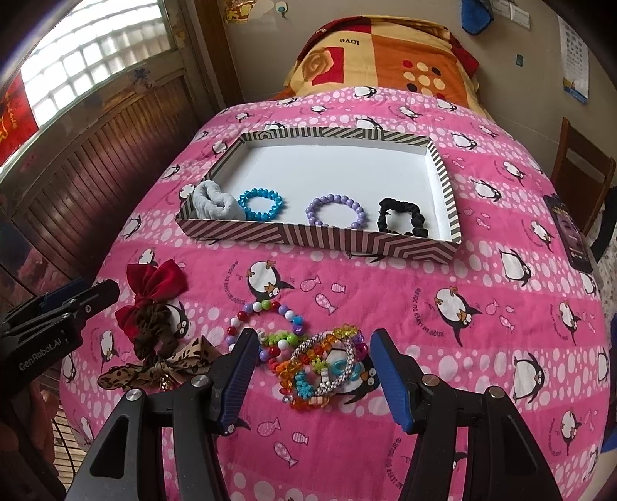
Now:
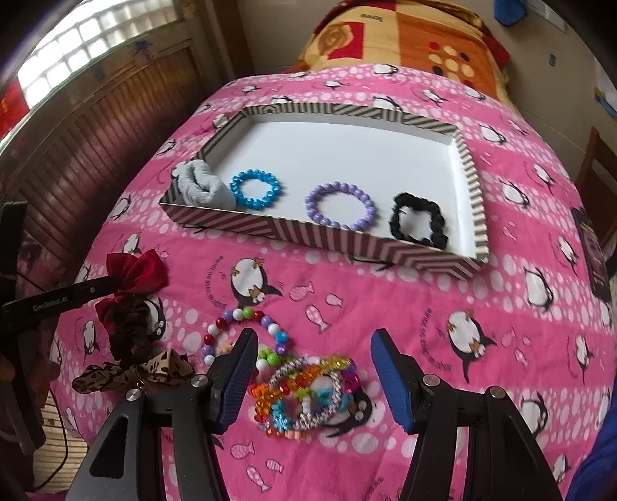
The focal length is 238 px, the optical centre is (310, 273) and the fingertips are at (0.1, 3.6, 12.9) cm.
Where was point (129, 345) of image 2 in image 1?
[154, 343]
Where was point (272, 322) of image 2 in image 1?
[288, 310]
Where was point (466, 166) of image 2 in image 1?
[439, 171]
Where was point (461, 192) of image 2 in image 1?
[437, 193]
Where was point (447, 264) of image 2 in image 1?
[429, 250]
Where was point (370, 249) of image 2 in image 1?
[363, 244]
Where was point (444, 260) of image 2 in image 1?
[426, 246]
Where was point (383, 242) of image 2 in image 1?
[374, 236]
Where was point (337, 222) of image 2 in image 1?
[334, 226]
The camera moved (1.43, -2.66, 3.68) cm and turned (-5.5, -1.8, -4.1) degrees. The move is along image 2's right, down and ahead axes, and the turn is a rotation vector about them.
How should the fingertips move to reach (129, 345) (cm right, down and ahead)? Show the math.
In image 1: (154, 343)
Lens distortion: too large to triangulate
Estimated depth ≈ 16.4 cm
Right of the camera ≈ -16.6 cm
Down from the camera ≈ 6.7 cm
From the fingertips = (right, down, depth) - fingertips = (-16.6, 6.7, 16.4) - (0.1, 3.6, 12.9) = (-16.7, 3.1, 3.5) cm
Would the fingertips close on that exact spot? no
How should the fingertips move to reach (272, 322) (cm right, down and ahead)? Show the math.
In image 1: (288, 310)
Lens distortion: small
Corrected for the turn = (288, 310) rotated by (5.5, 1.8, 4.1) degrees = (294, 285)
Parallax in y = 285 - 322 = -37 px
Pixels from centre = 285 - 273 = 12 px
Depth = (focal length × move down - pixels from centre × move ahead) / parallax = (238 × (-2.66) - 12 × 3.68) / (-37) = (-633.08 - 44.16) / (-37) = -677.24 / (-37) = 18.3 cm
Right of the camera ≈ -3.0 cm
Down from the camera ≈ 3.9 cm
From the fingertips = (right, down, depth) - fingertips = (-3.0, 3.9, 18.3) - (0.1, 3.6, 12.9) = (-3.1, 0.3, 5.4) cm
Would the fingertips close on that exact spot? no
